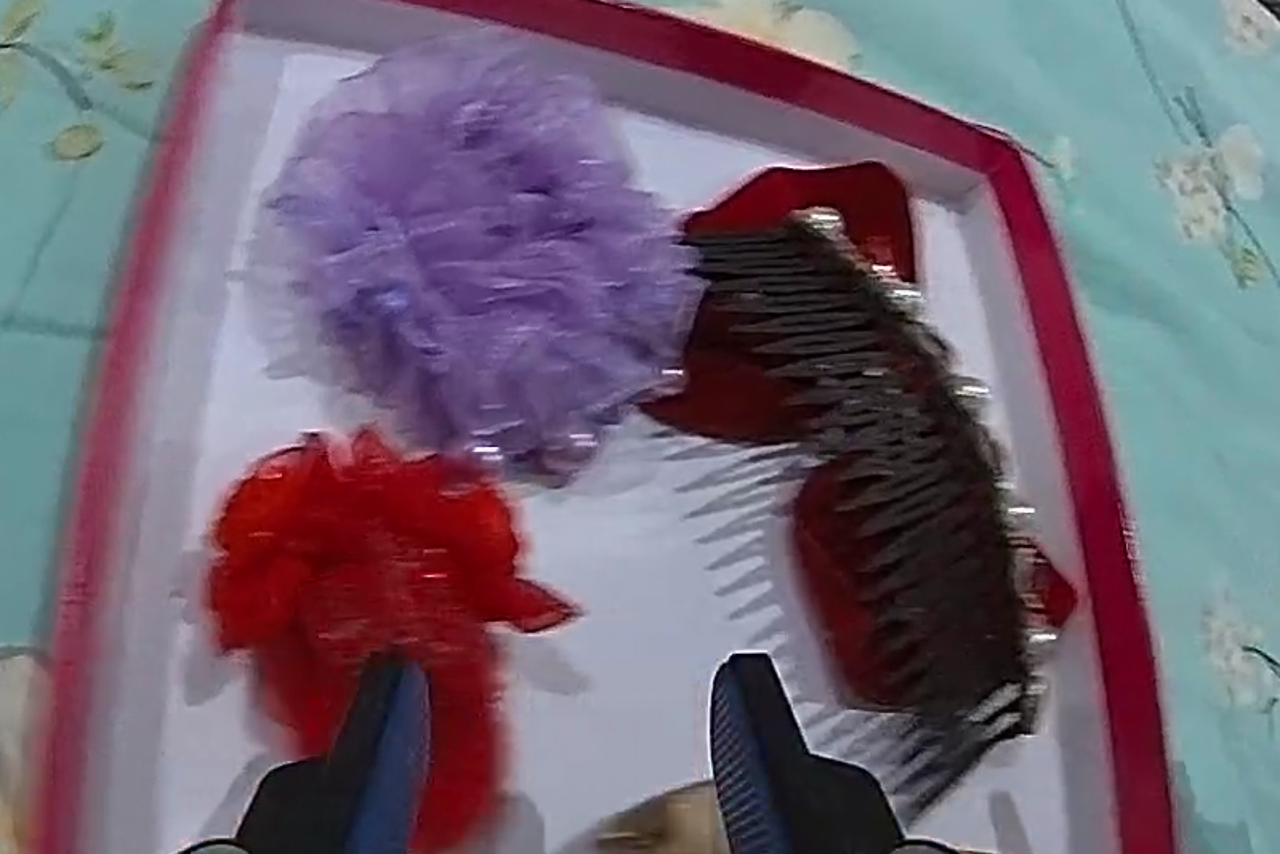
Does the purple ruffle flower measure more than 4cm in width?
Yes
If the dark pearl-studded comb were picked up and set down at the purple ruffle flower, which way would it have moved across the image: left or right?
Left
With respect to the red flower clip, where is the red-rimmed box at 1075,404 in depth from the camera: farther or closer?
Farther
In comparison with the purple ruffle flower, is the red-rimmed box at 1075,404 positioned left or right in the photo?
Right
If the robot picked up the dark pearl-studded comb and carried it over to the purple ruffle flower, would it move up or down in the image?
Up
Is the red-rimmed box at 1075,404 sitting left or right of the red bow in the photo?
Right
